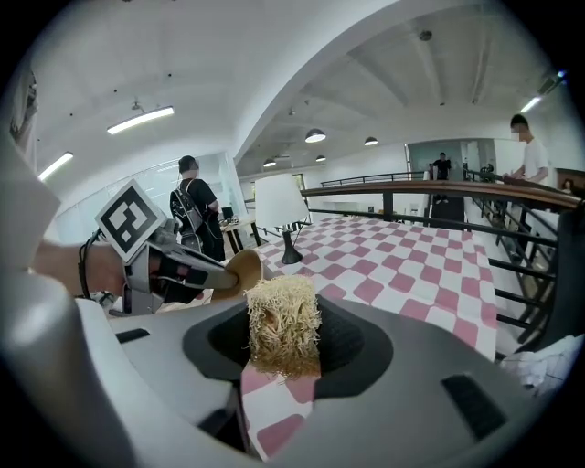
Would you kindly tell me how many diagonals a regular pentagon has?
A regular pentagon has five diagonals.
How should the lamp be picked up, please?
Gently by its dark base, please, avoiding the shade.
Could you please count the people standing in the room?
There are three people standing in the room.
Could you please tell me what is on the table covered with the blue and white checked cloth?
The checked cloth is actually pink and white rather than blue and white, and a lamp is standing on it.
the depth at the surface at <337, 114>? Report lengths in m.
4.01 meters
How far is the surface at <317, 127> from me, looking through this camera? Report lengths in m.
4.85 meters
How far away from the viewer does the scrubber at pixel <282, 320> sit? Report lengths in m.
0.08 meters
